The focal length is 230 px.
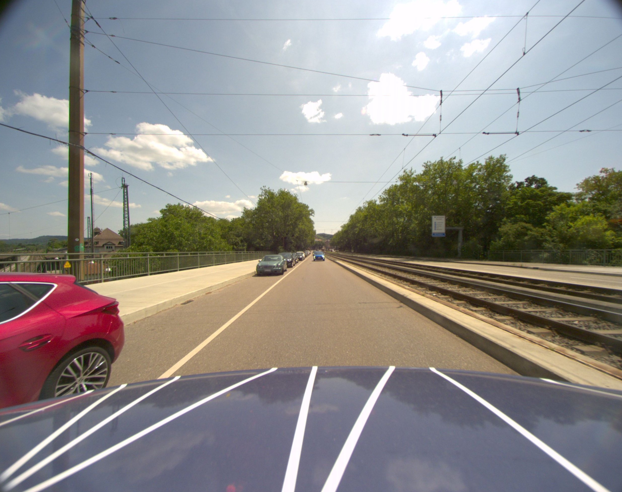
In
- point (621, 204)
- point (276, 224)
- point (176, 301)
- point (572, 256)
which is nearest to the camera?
point (176, 301)

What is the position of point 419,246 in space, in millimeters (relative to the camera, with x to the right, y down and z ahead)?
(22623, 172, 47098)

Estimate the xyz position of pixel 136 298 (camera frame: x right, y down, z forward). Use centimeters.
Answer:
(-553, 167, 729)

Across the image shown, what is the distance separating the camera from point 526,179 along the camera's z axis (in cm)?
3300

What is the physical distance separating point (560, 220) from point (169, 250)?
1561 inches

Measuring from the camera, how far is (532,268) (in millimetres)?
16920

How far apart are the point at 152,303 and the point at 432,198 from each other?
37.2 meters

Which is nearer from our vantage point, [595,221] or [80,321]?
[80,321]

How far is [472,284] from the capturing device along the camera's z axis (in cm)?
846

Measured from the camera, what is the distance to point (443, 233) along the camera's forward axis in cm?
3300

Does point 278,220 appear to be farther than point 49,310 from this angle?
Yes

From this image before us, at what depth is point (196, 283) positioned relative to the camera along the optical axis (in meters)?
10.7

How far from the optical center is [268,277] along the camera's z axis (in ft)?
49.0

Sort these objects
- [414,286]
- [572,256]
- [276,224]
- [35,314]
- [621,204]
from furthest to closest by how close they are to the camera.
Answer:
[276,224], [621,204], [572,256], [414,286], [35,314]

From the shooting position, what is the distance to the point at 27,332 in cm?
199

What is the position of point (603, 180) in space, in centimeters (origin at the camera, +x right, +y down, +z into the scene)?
(3178, -707, 2447)

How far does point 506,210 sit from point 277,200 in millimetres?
41325

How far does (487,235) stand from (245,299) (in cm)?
3921

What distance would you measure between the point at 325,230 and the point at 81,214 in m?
57.5

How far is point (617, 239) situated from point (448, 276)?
20.0 meters

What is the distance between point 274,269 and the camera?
14.6 m

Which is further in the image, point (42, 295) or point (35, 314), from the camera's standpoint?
point (42, 295)

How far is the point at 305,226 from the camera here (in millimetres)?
56203
